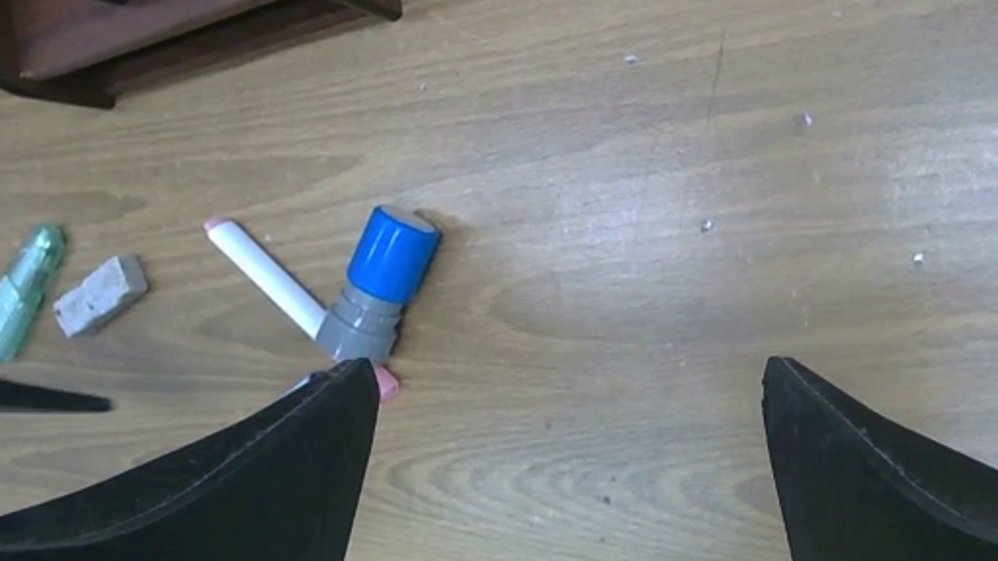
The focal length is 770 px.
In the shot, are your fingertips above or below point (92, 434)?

The fingertips appear above point (92, 434) in the shot.

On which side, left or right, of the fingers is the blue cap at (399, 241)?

I'd say left.

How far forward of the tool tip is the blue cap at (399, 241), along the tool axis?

11.9 cm more.

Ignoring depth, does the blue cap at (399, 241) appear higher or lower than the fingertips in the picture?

The blue cap at (399, 241) is higher in the picture.

